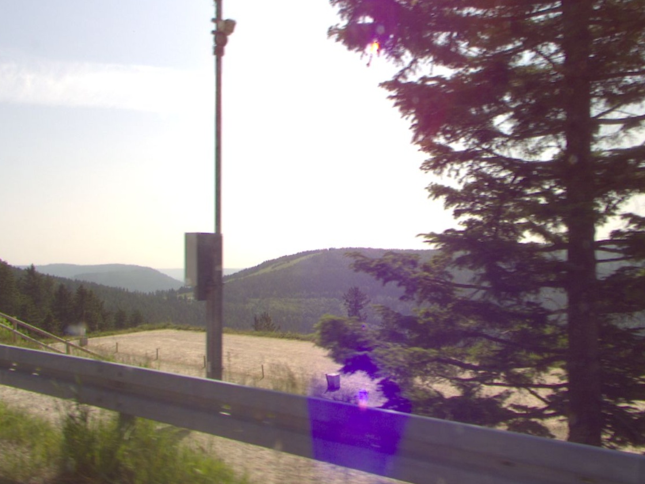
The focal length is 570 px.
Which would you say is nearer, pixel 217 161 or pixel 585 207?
pixel 585 207

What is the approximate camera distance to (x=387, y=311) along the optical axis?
884cm

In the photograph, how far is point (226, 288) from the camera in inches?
279

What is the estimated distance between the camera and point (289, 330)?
68.4m

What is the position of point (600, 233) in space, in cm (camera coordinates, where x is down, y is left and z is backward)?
(-9, -322, -636)

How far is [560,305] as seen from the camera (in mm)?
6542

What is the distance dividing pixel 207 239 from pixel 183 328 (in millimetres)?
76323

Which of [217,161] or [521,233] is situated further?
[521,233]

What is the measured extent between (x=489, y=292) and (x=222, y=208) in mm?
3404

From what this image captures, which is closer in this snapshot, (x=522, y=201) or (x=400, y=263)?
(x=522, y=201)

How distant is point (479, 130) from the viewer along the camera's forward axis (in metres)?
8.73

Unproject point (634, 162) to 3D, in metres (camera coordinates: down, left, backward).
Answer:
(-0.88, -3.59, -6.31)

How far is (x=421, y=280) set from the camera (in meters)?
8.12

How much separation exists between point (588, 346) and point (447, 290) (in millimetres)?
2659

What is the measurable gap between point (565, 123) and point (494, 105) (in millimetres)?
2127

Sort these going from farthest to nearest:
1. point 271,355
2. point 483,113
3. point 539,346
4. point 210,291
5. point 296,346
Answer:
point 296,346 > point 271,355 > point 539,346 > point 210,291 > point 483,113

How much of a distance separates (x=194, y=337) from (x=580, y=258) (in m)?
68.5

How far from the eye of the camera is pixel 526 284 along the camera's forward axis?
6612mm

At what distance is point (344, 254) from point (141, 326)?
7791cm

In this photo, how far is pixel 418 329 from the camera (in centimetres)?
834

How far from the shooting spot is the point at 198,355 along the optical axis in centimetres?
5762

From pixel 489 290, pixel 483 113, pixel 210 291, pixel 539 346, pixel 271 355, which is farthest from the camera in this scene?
pixel 271 355

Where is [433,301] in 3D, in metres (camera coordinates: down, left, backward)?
(0.89, -1.74, -8.80)
